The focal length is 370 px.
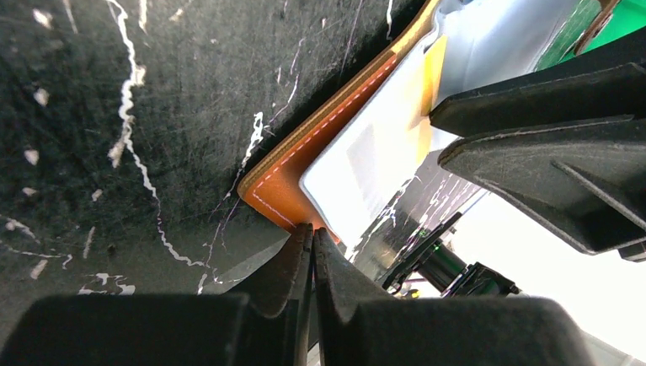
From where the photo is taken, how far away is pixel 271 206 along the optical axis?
108 mm

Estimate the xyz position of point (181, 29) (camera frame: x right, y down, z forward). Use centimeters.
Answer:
(-2.3, -2.5, 6.0)

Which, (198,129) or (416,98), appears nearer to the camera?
(198,129)

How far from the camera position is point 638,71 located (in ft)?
0.409

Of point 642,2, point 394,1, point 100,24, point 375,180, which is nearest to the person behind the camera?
point 100,24

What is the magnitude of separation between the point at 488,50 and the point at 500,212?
0.777 metres

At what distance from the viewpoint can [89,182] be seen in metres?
0.066

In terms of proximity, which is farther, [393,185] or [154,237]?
[393,185]

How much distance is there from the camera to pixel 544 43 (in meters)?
0.166

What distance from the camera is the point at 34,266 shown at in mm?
68

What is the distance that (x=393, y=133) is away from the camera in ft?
0.416

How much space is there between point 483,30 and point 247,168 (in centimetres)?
8.9

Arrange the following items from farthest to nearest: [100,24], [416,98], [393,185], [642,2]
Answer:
[642,2]
[393,185]
[416,98]
[100,24]

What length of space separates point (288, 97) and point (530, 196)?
10.5cm

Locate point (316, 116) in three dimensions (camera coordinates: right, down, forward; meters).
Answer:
(-0.002, -0.018, 0.097)

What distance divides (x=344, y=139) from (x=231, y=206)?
38 mm

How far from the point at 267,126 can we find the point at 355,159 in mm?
34

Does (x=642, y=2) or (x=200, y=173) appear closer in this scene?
(x=200, y=173)

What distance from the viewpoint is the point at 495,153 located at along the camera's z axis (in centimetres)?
12.0

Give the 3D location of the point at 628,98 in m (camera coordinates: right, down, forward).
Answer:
(0.113, -0.031, 0.136)

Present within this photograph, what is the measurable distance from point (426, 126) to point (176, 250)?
10.6 centimetres

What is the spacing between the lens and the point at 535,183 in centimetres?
13.3

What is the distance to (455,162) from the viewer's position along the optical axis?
0.128 metres
